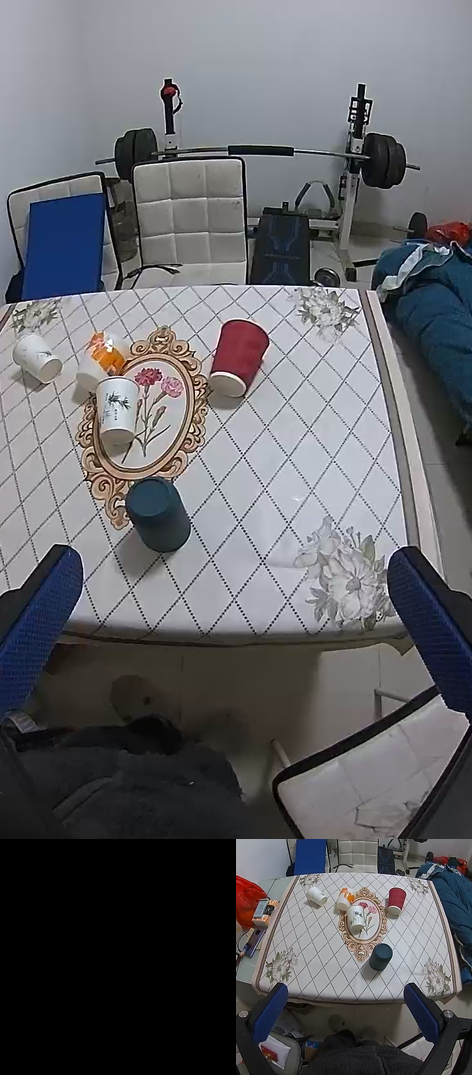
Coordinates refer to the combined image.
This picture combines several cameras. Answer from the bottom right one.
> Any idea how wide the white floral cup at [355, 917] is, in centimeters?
About 6.3 cm.
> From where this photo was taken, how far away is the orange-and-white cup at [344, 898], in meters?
It's 0.596 m away.
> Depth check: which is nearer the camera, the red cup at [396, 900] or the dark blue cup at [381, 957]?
It's the dark blue cup.
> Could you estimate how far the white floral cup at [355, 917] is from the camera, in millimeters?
About 554 mm from the camera.
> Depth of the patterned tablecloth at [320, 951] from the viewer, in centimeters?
55.9 cm or so.
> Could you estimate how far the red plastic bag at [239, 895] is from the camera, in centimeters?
54.3 cm, roughly.
